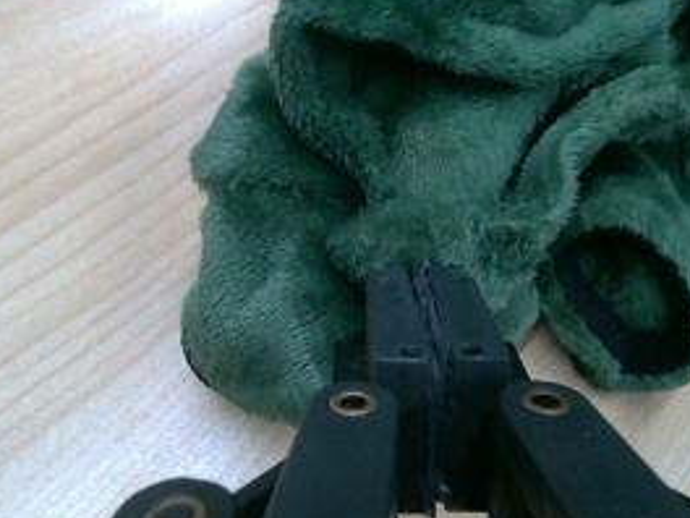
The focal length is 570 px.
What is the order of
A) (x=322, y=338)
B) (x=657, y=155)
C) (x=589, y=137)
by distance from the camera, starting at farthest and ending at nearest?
(x=657, y=155), (x=589, y=137), (x=322, y=338)

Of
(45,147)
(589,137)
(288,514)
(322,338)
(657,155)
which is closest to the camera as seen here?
(288,514)

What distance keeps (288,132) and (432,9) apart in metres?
0.041

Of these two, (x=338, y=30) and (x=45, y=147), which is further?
(x=45, y=147)

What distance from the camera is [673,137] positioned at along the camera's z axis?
0.156 metres

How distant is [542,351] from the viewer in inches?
6.25

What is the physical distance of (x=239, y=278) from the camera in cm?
10.2

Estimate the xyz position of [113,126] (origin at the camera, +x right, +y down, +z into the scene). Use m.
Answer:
(-0.073, -0.042, 0.182)

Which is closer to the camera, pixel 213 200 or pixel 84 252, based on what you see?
pixel 213 200

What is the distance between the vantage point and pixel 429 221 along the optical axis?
0.319ft

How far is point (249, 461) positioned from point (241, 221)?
0.069m

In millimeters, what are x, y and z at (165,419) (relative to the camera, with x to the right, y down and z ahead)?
(-46, 41, 144)

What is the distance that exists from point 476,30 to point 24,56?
0.499 feet

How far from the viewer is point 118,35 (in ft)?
0.652

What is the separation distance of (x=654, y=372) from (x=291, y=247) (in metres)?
0.101

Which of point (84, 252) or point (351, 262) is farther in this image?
point (84, 252)

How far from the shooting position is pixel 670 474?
0.148 m

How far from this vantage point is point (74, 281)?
15.8 cm

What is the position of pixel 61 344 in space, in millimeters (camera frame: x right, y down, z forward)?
(-75, 22, 150)

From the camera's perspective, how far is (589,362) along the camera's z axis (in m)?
0.146

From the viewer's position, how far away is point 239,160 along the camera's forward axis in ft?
0.338

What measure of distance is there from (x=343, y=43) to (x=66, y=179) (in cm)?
10.6

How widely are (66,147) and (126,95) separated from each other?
26 millimetres
